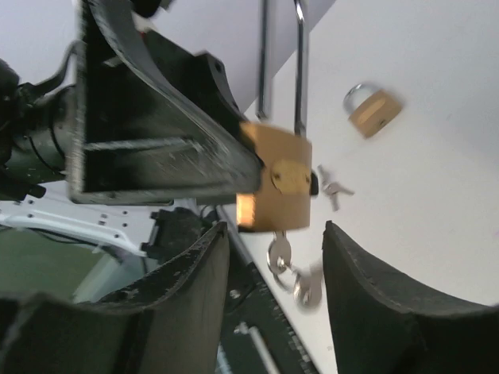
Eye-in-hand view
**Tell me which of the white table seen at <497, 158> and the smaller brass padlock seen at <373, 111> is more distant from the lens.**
My answer is the smaller brass padlock.

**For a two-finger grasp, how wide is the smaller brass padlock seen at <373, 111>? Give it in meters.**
Looks like 0.069 meters.

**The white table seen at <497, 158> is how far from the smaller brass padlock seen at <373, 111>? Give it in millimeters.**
It's about 177 millimeters.

